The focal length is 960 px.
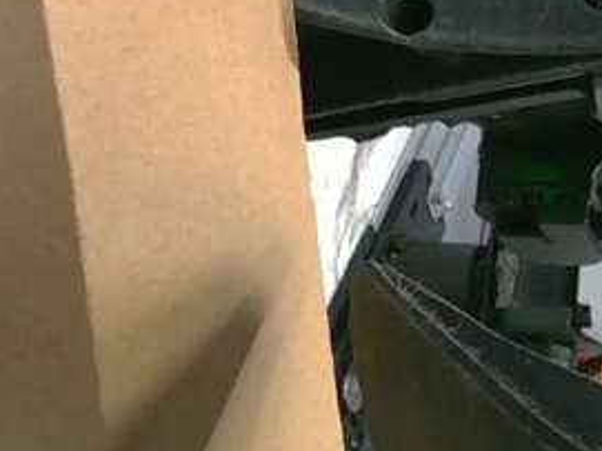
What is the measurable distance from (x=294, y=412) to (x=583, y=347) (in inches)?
18.13

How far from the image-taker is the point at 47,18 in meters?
0.112

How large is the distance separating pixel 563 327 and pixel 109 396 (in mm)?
492

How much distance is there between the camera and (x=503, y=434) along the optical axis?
9.6 cm

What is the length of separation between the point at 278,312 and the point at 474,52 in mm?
66

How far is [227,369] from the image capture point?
14.8cm

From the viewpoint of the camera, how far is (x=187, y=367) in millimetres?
140

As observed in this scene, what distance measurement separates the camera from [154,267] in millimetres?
132

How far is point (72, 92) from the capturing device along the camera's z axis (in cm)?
11.6

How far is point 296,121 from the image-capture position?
0.541 ft

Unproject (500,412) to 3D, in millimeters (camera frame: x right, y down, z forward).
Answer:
(18, 17, 97)

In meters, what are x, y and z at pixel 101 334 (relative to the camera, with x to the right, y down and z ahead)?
(-0.026, 0.014, 0.123)

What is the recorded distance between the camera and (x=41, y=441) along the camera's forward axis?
0.129 metres

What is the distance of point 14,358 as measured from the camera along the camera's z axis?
12.8cm

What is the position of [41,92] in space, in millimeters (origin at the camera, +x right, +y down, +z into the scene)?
(-32, -16, 115)

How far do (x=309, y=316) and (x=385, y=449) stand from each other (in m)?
0.038

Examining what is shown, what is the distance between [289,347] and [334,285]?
0.443m
